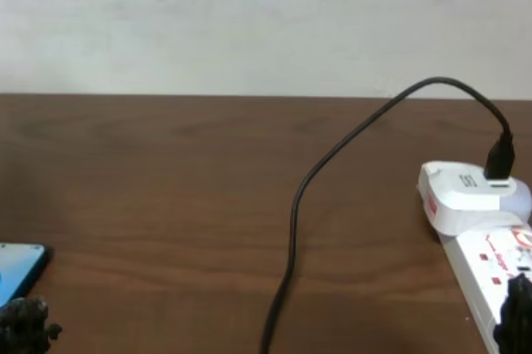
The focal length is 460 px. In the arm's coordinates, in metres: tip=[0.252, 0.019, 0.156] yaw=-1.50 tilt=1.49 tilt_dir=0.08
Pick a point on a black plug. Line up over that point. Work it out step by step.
Black plug: pixel (498, 164)
Where the gripper would land: below the image
Gap right in the image ≈ 0.165 m
Gap up in the image ≈ 0.215 m
Image right, in the arm's axes = (cos(yaw), sin(yaw)) = (cos(-1.50), sin(-1.50)) = (0.071, -0.997)
Image up, in the arm's axes = (-sin(yaw), cos(yaw)) = (0.997, 0.071)
Move = gap right · image right + gap up · image up = 0.165 · (0.071, -0.997) + 0.215 · (0.997, 0.071) = (0.226, -0.149) m
New position = tip + move = (0.252, 0.019) + (0.226, -0.149) = (0.478, -0.130) m
Length of the move = √(0.226² + (-0.149)²) = 0.271 m
Lined up before the move (within 0.02 m)? 0.271 ≥ 0.02, so no
